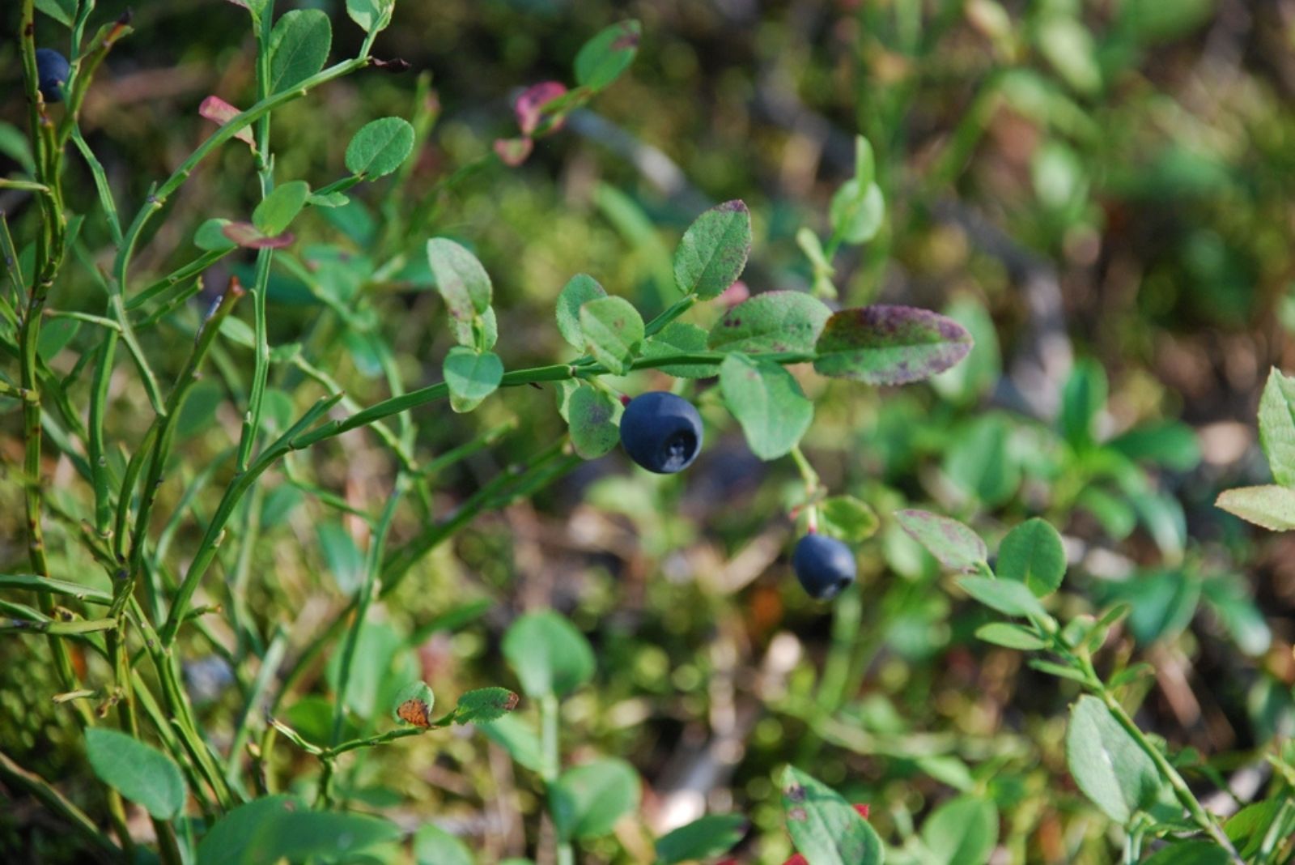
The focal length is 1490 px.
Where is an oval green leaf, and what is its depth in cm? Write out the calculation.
Pixel: (1109, 761)
Endpoints: (1075, 703), (1137, 810)
Apparent span = √((1137 − 1075)² + (810 − 703)²) = 124 px
Actual span ≈ 1.3 cm
Distance from the camera = focal length × actual span ÷ apparent span = 1490 × 1.3 ÷ 124 = 15.6 cm
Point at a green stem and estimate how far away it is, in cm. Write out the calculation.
Pixel: (366, 601)
Endpoints: (332, 741), (399, 474)
Apparent span = √((399 − 332)² + (741 − 474)²) = 275 px
Actual span ≈ 3.1 cm
Distance from the camera = focal length × actual span ÷ apparent span = 1490 × 3.1 ÷ 275 = 16.8 cm
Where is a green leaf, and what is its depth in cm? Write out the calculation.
Pixel: (890, 345)
Endpoints: (815, 347), (970, 341)
Apparent span = √((970 − 815)² + (347 − 341)²) = 155 px
Actual span ≈ 1.4 cm
Distance from the camera = focal length × actual span ÷ apparent span = 1490 × 1.4 ÷ 155 = 13.5 cm
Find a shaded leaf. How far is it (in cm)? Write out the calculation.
Pixel: (136, 771)
Endpoints: (86, 732), (183, 807)
Apparent span = √((183 − 86)² + (807 − 732)²) = 123 px
Actual span ≈ 1.1 cm
Distance from the camera = focal length × actual span ÷ apparent span = 1490 × 1.1 ÷ 123 = 13.3 cm
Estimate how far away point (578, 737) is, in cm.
23.0
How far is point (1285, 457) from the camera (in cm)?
14.7
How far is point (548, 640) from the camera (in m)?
0.21
